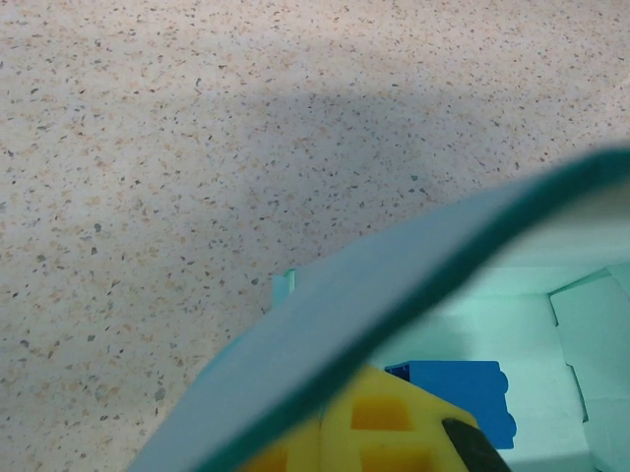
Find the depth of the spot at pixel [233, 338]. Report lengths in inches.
6.8 in.

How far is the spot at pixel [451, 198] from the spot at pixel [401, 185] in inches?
1.2 in.

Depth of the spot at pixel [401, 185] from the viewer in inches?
8.7 in.

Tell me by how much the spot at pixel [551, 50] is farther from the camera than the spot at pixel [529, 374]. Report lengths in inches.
3.9 in.

